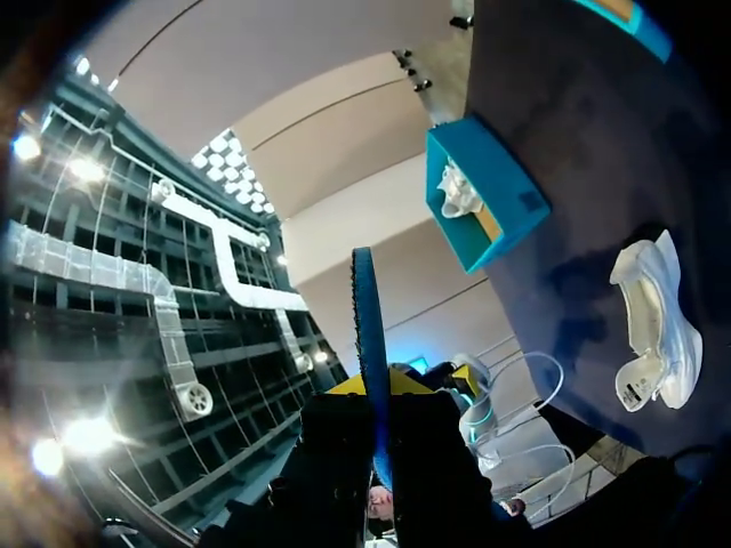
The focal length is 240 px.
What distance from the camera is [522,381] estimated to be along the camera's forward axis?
1907mm

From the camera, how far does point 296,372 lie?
6796mm

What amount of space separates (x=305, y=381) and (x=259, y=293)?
3203 mm

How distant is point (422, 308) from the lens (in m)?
2.037

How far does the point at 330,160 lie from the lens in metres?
1.999

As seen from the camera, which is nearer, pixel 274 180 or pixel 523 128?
pixel 523 128

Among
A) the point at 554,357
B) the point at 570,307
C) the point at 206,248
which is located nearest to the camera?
the point at 570,307

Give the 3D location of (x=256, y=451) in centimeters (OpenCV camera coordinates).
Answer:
(-316.8, 432.3, 434.3)

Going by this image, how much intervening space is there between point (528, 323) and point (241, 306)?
6719 mm

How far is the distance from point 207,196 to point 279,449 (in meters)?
7.378

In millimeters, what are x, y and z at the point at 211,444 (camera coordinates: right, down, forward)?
(-3722, 3595, 3349)

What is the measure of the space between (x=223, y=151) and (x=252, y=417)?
703.5 centimetres

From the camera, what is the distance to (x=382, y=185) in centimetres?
203.1

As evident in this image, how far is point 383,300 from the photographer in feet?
6.381

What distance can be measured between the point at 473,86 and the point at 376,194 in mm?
1660

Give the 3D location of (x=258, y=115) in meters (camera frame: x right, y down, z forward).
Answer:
(-1.146, -1.542, 1.638)

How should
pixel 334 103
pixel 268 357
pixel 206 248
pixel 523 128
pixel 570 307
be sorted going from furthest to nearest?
1. pixel 268 357
2. pixel 206 248
3. pixel 334 103
4. pixel 570 307
5. pixel 523 128

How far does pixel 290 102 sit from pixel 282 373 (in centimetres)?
703.2

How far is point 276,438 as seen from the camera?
5186 millimetres

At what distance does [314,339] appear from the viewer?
7.099 metres

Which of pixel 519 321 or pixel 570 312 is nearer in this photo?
pixel 570 312

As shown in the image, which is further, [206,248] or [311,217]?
[206,248]

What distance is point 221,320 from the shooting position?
201.04 inches
